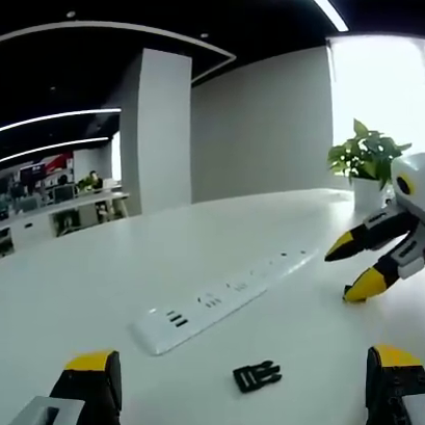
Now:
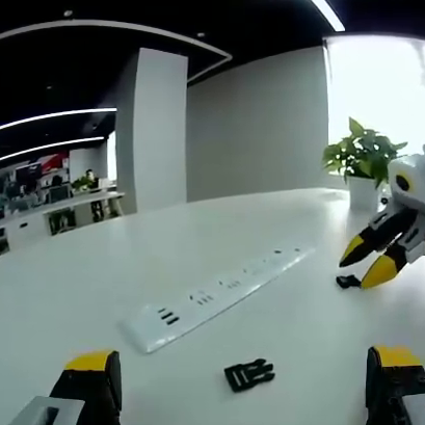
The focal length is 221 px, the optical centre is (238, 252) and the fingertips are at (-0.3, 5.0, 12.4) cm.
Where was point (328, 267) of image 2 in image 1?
[333, 270]
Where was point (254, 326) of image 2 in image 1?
[261, 328]
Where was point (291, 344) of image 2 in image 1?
[297, 345]
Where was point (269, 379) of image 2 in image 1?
[276, 381]
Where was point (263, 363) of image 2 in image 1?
[270, 365]
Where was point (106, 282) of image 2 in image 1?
[112, 284]
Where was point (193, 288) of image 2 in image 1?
[201, 290]
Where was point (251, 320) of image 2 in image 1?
[259, 322]
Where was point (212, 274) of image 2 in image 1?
[218, 277]
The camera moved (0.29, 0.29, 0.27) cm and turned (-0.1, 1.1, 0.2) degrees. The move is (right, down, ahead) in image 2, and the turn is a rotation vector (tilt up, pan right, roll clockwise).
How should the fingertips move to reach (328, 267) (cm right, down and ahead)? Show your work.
Match in image 1: (333, 270)
Lens distortion: small
Corrected for the turn = (333, 270) rotated by (0.1, -1.1, -0.2) degrees = (328, 269)
Disparity in y = 269 - 267 = 2 px, too small to triangulate
Estimated depth ≈ 29.6 cm
Right of the camera ≈ 12.8 cm
Down from the camera ≈ 2.2 cm
From the fingertips = (right, down, depth) - fingertips = (12.8, 2.2, 29.6) - (-0.3, 5.0, 12.4) = (13.1, -2.8, 17.2) cm
If I closed now, would that point be between the fingertips? no
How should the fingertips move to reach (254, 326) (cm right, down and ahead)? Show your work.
Match in image 1: (261, 328)
Lens distortion: small
Corrected for the turn = (261, 328) rotated by (0.1, -1.1, -0.2) degrees = (257, 327)
Disparity in x = 257 - 254 = 3 px, too small to triangulate
Estimated depth ≈ 18.8 cm
Right of the camera ≈ 1.3 cm
Down from the camera ≈ 6.6 cm
From the fingertips = (right, down, depth) - fingertips = (1.3, 6.6, 18.8) - (-0.3, 5.0, 12.4) = (1.6, 1.6, 6.4) cm
If I closed now, would that point be between the fingertips? no
